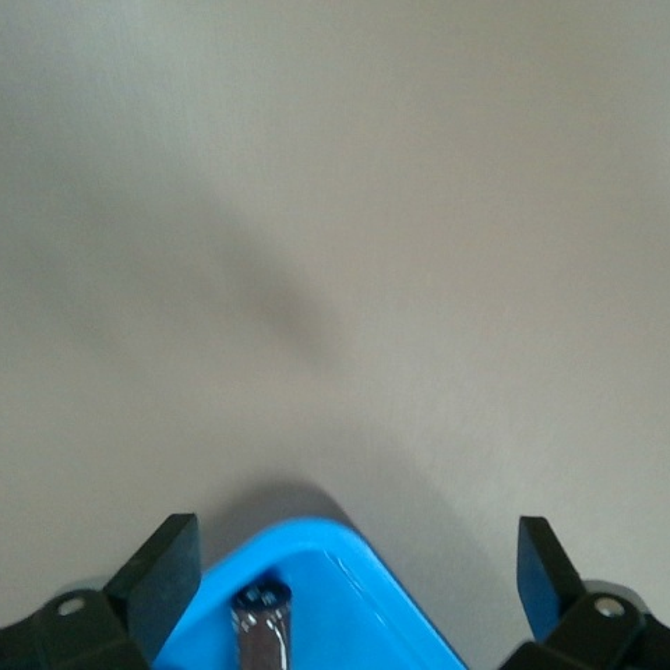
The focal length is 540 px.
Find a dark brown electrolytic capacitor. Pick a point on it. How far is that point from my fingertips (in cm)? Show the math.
Where the fingertips would meet: pixel (358, 545), depth ≈ 16.4 cm
Dark brown electrolytic capacitor: pixel (263, 606), depth ≈ 25.1 cm
Ahead = object depth - fingertip depth = 25.1 - 16.4 = 8.7 cm
Right of the fingertips ≈ -5.0 cm
Down from the fingertips ≈ 6.2 cm
Total distance = sqrt(ahead^2 + right^2 + down^2) = sqrt(8.7^2 + (-5.0)^2 + 6.2^2) = 11.8 cm
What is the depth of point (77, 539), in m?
0.253
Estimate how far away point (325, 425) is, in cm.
26.9
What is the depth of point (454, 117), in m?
0.264
